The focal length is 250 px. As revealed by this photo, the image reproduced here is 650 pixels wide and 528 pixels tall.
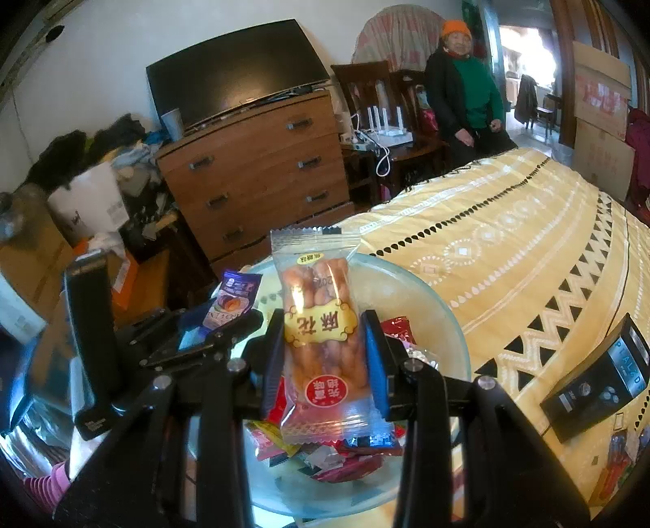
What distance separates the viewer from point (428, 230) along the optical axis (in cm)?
53.4

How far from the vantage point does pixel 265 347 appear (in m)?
0.094

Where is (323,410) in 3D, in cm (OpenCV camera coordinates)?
(0.2, 7.0, 10.0)

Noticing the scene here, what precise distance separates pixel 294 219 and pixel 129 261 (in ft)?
2.602

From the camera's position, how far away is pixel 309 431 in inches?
3.85

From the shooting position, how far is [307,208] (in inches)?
47.41

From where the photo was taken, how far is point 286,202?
113.5 cm

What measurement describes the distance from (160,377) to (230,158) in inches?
39.54

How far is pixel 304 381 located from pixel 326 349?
0.060 ft

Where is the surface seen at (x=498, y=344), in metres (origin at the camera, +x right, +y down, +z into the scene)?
(0.292, 0.142, 0.316)

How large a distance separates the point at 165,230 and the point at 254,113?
63.1 cm

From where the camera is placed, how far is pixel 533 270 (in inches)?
15.35

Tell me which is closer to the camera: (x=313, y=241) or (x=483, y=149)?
(x=313, y=241)

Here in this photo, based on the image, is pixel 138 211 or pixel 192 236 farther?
pixel 192 236

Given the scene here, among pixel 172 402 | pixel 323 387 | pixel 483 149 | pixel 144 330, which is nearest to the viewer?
pixel 172 402

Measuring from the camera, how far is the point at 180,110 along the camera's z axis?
848 millimetres

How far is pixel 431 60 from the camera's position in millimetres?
1044

